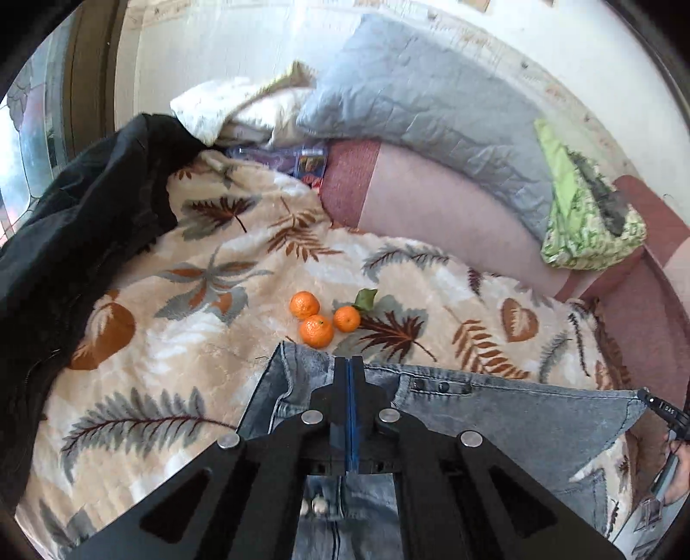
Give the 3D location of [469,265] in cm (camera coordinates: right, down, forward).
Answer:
(29.4, -7.3, 56.6)

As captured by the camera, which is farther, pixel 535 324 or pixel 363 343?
pixel 535 324

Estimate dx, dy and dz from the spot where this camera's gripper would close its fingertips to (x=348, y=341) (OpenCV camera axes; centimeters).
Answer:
(0.6, 2.3, 20.4)

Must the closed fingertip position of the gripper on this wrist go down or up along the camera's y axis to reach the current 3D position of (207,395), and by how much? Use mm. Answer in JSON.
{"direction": "down", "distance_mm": 62}

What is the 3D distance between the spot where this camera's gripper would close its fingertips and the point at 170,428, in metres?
0.203

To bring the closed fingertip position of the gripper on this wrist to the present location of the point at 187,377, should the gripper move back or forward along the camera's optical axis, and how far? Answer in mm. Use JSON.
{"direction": "forward", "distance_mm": 93}

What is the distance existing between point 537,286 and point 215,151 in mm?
865

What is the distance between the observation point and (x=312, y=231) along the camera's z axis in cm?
46.3

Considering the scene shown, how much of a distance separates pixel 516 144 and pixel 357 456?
0.604 m

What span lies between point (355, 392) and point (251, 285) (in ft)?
0.863

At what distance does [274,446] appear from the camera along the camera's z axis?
6.6cm

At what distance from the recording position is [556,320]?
0.521 m

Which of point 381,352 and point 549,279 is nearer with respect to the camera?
point 381,352

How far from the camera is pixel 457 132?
394mm

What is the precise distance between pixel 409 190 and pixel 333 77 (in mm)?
274

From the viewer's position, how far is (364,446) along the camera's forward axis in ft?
0.240

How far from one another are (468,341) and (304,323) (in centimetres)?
25.9

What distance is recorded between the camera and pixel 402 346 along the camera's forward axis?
1.155 feet

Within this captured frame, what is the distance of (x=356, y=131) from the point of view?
17.31 inches

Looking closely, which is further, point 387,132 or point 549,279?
point 549,279

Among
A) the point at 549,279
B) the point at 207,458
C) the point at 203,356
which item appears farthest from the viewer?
the point at 549,279

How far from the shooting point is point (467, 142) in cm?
40.4

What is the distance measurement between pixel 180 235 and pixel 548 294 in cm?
89.0

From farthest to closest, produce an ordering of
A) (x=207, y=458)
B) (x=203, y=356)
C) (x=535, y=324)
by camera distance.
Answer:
(x=535, y=324), (x=203, y=356), (x=207, y=458)

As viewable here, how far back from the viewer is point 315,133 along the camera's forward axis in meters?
0.435

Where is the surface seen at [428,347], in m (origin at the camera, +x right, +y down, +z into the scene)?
(0.121, 0.073, 0.363)

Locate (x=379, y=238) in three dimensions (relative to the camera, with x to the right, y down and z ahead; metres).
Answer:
(0.071, -0.115, 0.512)
